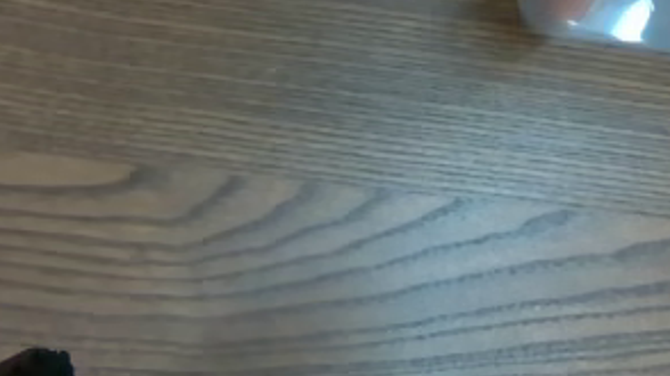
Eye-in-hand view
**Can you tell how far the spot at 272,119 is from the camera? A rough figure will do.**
approximately 32 cm

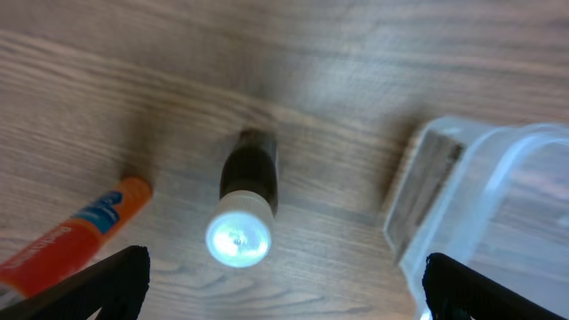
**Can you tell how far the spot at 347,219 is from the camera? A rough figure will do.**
approximately 24 cm

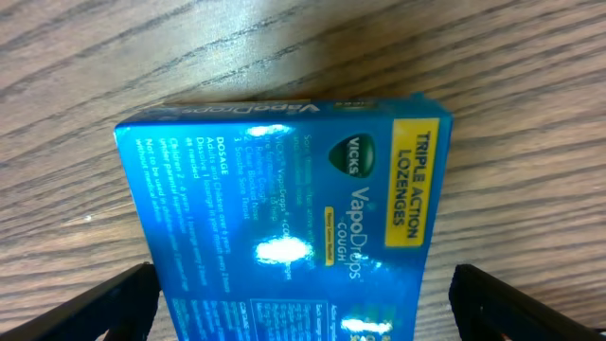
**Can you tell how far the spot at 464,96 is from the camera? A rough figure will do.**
approximately 10 cm

